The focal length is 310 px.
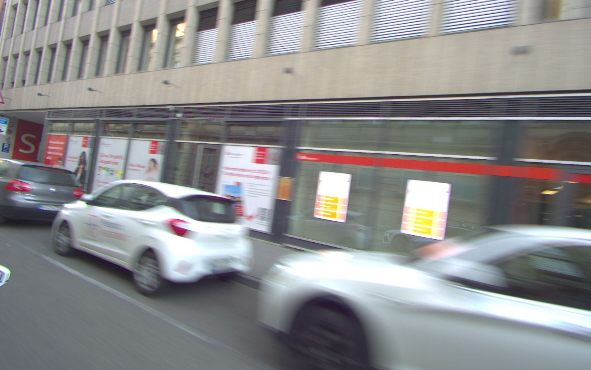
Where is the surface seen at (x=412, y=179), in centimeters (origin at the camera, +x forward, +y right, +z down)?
(758, 289, -13)

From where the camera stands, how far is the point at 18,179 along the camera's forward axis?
22.3 ft

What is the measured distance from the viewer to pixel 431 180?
6973 mm

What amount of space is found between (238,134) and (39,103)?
12981 mm

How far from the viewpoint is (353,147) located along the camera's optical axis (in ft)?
27.8

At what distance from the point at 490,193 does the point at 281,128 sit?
6222 mm

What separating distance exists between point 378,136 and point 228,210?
4765 millimetres

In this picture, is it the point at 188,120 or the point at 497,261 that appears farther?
the point at 188,120

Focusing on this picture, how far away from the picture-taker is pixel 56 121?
51.9 feet

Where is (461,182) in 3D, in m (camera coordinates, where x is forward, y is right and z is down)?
(7.04, 3.84, -0.06)

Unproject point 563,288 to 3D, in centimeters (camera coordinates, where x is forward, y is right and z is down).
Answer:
(293, 260, 97)

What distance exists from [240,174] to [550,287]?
786 centimetres

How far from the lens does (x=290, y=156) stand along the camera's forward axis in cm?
866

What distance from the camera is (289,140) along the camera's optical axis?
8.76 metres

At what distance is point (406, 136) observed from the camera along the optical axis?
305 inches

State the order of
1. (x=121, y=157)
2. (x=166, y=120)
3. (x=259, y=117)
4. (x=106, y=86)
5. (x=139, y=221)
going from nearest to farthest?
(x=139, y=221), (x=259, y=117), (x=166, y=120), (x=121, y=157), (x=106, y=86)

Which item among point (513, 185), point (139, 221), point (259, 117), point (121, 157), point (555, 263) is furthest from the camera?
point (121, 157)

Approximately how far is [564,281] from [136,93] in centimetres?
1398

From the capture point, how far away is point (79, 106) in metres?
14.8

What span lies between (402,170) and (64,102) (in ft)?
54.8

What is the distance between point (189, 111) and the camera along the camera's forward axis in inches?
432

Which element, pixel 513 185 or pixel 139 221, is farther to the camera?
pixel 513 185

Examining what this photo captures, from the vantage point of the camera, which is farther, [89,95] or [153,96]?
[89,95]
